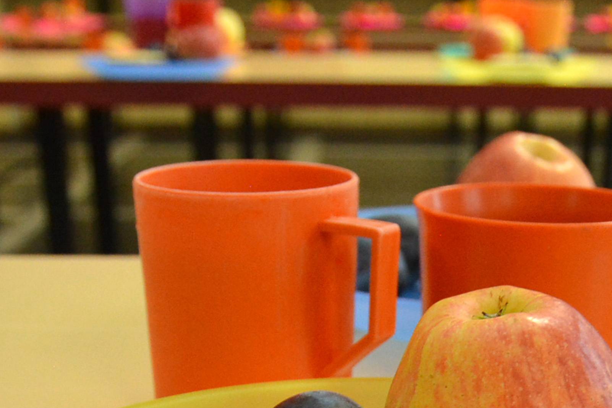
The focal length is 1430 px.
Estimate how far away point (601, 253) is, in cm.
57.3
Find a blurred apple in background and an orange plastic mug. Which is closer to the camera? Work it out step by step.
Blurred apple in background: at (527, 162), depth ≈ 75.0 cm
Orange plastic mug: at (557, 255), depth ≈ 57.2 cm
Compare the depths: 57.2 < 75.0
Closer: orange plastic mug
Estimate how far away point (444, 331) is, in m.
0.519
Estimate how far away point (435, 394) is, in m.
0.512
